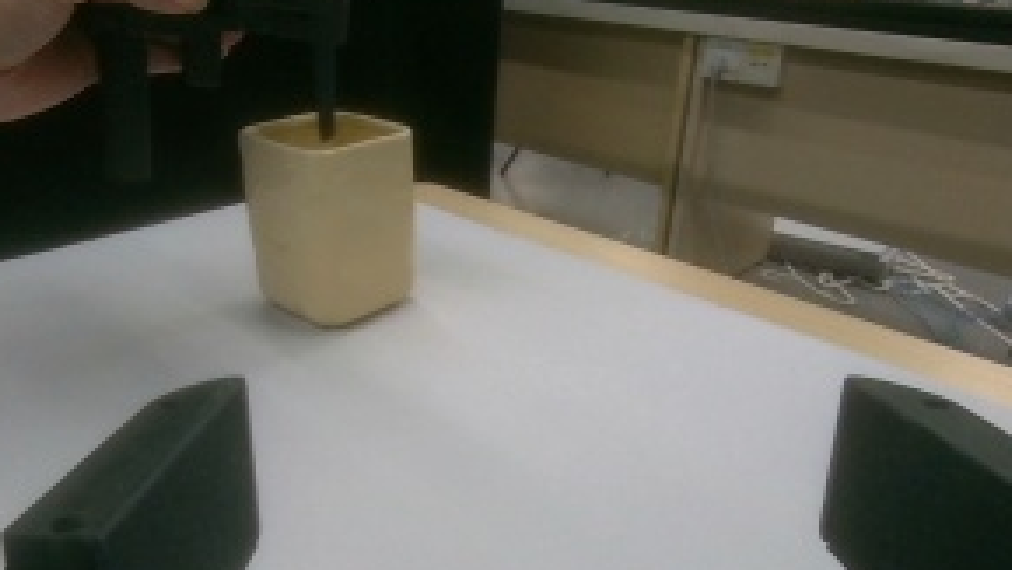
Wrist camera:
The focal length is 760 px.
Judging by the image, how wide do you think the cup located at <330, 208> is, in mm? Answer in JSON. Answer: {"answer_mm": 94}
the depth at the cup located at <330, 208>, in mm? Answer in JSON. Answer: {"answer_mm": 413}
